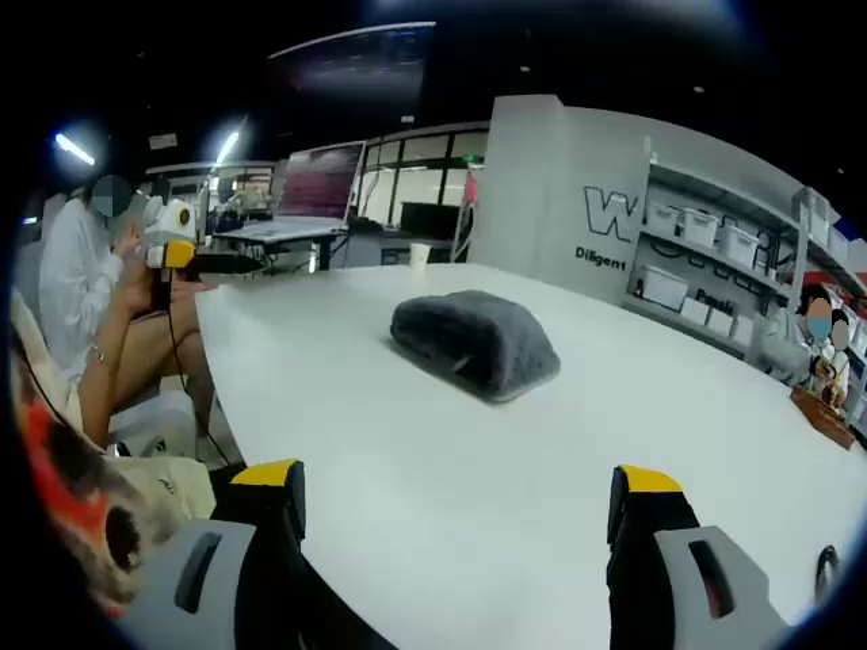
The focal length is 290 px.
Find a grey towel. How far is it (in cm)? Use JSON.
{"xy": [477, 339], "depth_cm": 30.7}
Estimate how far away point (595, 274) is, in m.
2.423
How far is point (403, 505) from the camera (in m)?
0.163
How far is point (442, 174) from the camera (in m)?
3.539
